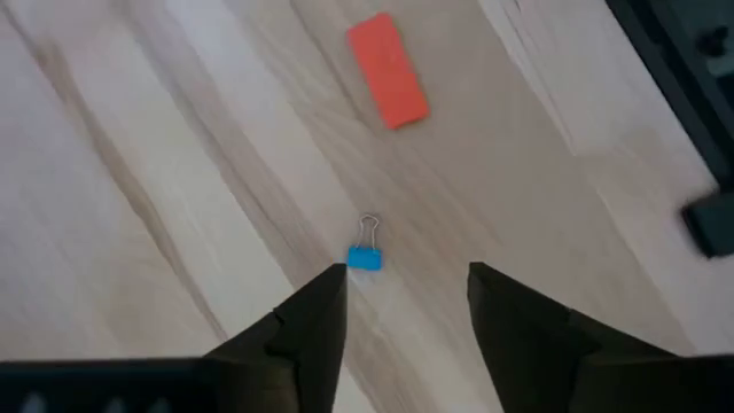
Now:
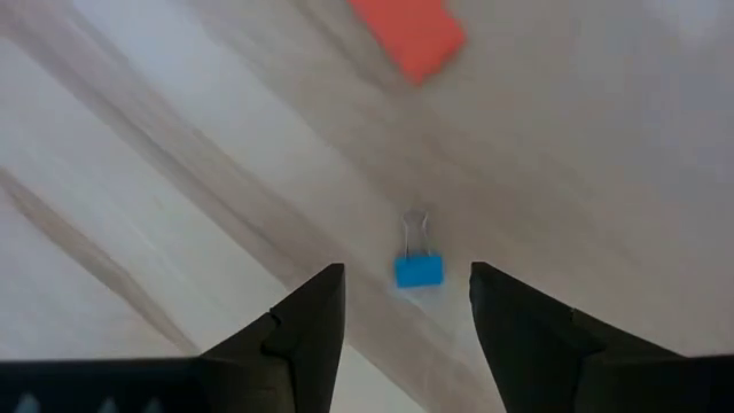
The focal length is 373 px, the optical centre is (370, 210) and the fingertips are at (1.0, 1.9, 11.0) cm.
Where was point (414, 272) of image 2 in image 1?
[360, 258]
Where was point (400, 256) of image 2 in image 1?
[353, 245]
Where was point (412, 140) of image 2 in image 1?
[381, 168]
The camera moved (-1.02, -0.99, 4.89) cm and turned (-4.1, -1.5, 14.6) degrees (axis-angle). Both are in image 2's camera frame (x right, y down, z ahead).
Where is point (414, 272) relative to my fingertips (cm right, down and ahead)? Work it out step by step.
Match in image 1: (360, 258)
Lens distortion: small
Corrected for the turn = (360, 258) rotated by (4.1, 1.5, -14.6) degrees = (379, 231)
Parallax in y = 231 - 272 = -41 px
Pixels from centre = 231 - 210 = 21 px
Depth = (focal length × move down - pixels from centre × move ahead) / parallax = (373 × (-0.99) - 21 × 4.89) / (-41) = (-369.27 - 102.69) / (-41) = -471.96 / (-41) = 11.5 cm
Right of the camera = (x - centre x) × depth / focal length = (414 - 370) × 11.5 / 373 = 1.4 cm
Down from the camera = (y - centre y) × depth / focal length = (272 - 210) × 11.5 / 373 = 1.9 cm
From the fingertips = (right, down, depth) - fingertips = (1.4, 1.9, 11.5) - (1.0, 1.9, 11.0) = (0.4, 0.0, 0.5) cm
Is that point where the fingertips would close? maybe
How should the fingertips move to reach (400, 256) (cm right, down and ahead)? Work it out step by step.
Match in image 1: (353, 245)
Lens distortion: small
Corrected for the turn = (353, 245) rotated by (4.1, 1.5, -14.6) degrees = (369, 220)
Parallax in y = 220 - 256 = -36 px
Pixels from centre = 220 - 210 = 10 px
Depth = (focal length × move down - pixels from centre × move ahead) / parallax = (373 × (-0.99) - 10 × 4.89) / (-36) = (-369.27 - 48.9) / (-36) = -418.17 / (-36) = 11.6 cm
Right of the camera = (x - centre x) × depth / focal length = (400 - 370) × 11.6 / 373 = 0.9 cm
Down from the camera = (y - centre y) × depth / focal length = (256 - 210) × 11.6 / 373 = 1.4 cm
From the fingertips = (right, down, depth) - fingertips = (0.9, 1.4, 11.6) - (1.0, 1.9, 11.0) = (-0.1, -0.5, 0.6) cm
Is that point where the fingertips would close? maybe
